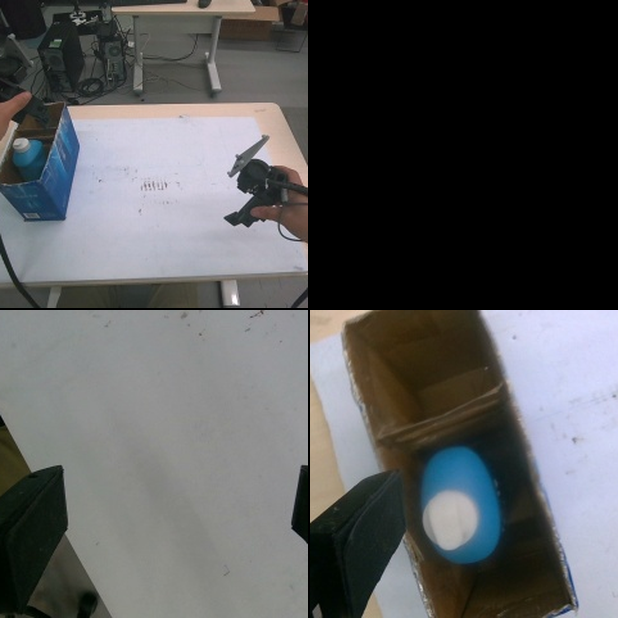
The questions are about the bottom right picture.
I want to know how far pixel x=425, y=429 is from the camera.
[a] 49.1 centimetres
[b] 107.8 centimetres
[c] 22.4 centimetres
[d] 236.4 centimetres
c
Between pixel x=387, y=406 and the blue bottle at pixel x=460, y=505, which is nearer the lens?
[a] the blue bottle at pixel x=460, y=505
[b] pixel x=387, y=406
a
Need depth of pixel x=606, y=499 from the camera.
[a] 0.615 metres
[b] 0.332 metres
b
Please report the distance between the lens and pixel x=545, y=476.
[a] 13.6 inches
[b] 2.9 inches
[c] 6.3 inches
a
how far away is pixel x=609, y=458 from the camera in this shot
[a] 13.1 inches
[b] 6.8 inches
a
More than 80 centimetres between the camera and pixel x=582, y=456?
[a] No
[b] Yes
a
